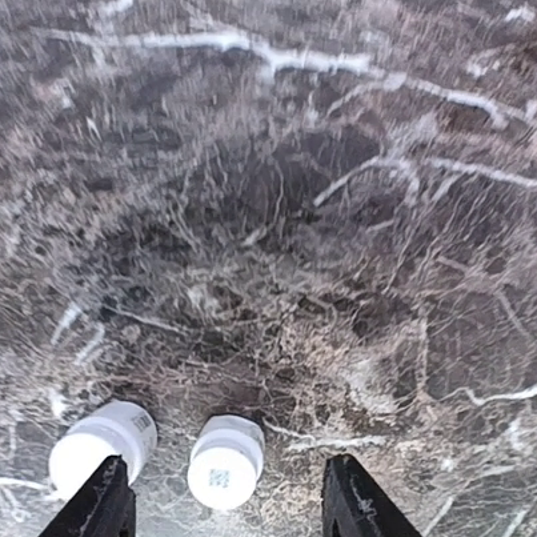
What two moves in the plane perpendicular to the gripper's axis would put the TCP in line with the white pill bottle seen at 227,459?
left: 0.001 m / down: 0.048 m

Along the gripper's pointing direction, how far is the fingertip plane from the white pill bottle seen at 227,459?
around 0.042 m

